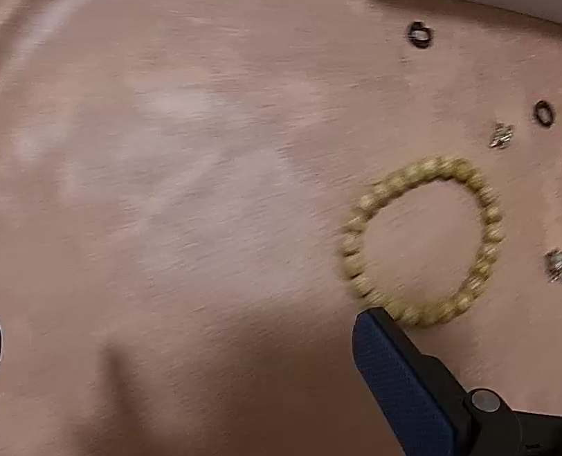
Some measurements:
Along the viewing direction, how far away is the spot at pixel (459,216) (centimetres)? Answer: 18.3 cm.
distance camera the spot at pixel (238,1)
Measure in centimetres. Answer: Somewhere near 18.9 cm.
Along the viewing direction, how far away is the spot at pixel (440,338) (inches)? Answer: Around 7.0 in.
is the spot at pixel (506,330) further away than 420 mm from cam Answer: No
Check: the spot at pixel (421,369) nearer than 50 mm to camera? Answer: No
